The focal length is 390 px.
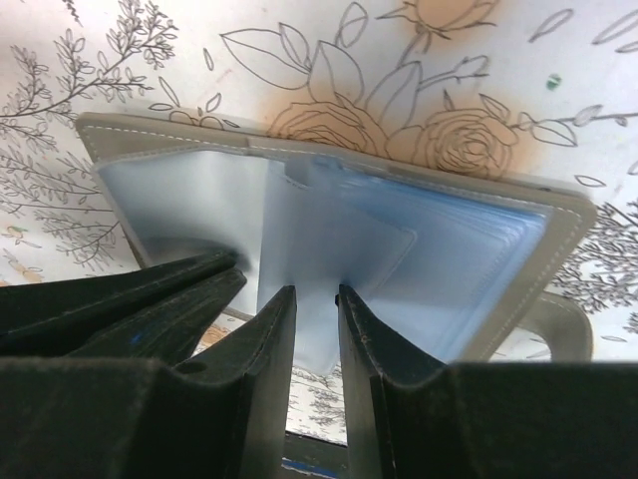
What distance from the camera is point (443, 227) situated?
0.413 feet

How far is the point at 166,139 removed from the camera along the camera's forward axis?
0.430 feet

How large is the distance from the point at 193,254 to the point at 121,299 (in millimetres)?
41

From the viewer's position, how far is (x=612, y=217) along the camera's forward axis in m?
0.110

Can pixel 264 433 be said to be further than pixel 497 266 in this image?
No

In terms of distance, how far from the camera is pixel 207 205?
0.146m

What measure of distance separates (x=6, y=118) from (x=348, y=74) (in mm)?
134

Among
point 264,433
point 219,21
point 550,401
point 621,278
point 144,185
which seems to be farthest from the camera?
point 144,185

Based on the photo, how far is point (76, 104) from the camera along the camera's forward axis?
13.4 cm

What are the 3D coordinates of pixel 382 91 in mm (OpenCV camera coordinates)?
(17, -40, 104)

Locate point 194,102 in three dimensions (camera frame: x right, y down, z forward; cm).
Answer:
(-3.9, -4.4, 12.1)

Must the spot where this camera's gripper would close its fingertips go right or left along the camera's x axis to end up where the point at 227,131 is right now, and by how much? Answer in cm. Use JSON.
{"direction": "left", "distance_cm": 2.8}

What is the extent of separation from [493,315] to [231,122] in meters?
0.116

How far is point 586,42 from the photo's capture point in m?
0.085

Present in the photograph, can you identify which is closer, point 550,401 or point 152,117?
point 550,401

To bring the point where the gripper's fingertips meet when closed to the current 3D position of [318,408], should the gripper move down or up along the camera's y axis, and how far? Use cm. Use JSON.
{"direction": "down", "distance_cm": 8.6}

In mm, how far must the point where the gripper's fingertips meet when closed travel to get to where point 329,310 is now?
25

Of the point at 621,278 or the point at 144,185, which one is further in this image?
the point at 144,185

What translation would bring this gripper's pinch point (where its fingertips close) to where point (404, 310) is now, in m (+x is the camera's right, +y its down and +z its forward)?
(0.036, 0.007, 0.008)

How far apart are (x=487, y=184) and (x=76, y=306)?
128 mm

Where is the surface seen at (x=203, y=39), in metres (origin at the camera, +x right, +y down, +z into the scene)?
(-0.032, -0.056, 0.107)

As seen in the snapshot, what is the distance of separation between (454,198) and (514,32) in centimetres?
4.6

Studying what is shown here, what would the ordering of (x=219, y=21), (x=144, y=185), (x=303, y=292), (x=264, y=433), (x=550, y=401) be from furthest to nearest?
(x=303, y=292) → (x=144, y=185) → (x=219, y=21) → (x=264, y=433) → (x=550, y=401)

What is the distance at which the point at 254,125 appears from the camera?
4.77 inches

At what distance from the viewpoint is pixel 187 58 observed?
112 mm

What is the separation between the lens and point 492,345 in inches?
6.25

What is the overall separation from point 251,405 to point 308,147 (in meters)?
0.079
